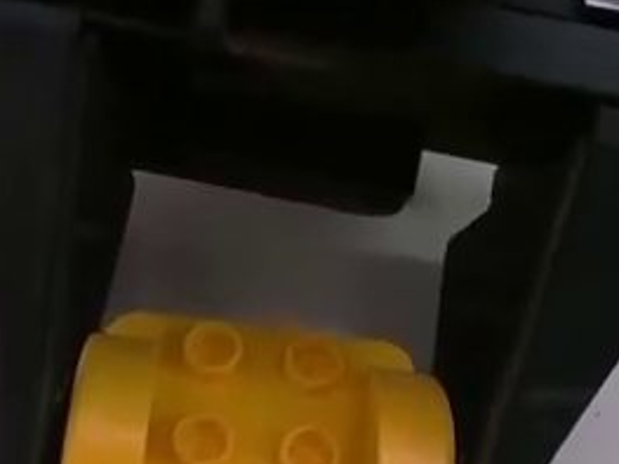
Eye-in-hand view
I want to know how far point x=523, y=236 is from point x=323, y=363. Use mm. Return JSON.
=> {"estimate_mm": 34}
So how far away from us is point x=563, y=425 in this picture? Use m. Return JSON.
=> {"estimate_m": 0.123}
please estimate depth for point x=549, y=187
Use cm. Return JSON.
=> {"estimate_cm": 12.5}
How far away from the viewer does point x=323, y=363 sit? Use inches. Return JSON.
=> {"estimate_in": 5.4}
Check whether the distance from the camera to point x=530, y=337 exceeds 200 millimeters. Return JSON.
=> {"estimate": false}
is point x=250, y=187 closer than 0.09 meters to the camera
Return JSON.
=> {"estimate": false}
